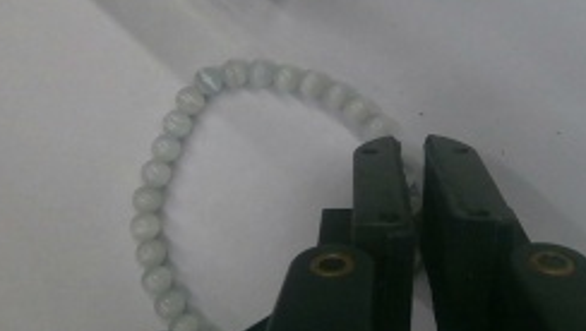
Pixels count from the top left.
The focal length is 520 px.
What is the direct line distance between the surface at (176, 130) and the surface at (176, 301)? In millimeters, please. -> 36 mm
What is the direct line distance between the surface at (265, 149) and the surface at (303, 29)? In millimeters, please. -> 28 mm
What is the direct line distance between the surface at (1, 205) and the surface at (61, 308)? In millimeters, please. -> 26 mm
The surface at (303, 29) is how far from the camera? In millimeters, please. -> 117 mm
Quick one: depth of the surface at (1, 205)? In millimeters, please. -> 122 mm
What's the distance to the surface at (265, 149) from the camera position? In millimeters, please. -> 115 mm
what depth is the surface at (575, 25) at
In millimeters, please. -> 109 mm
